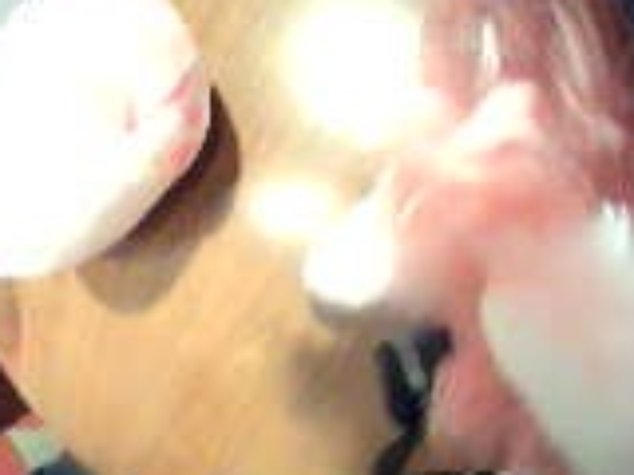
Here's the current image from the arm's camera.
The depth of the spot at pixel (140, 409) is 17.5 cm.
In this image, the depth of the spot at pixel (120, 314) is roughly 17.1 cm.
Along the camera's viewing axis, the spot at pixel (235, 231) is 15.6 cm out.
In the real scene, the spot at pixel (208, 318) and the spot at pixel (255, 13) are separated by 17.0 cm, point to point.
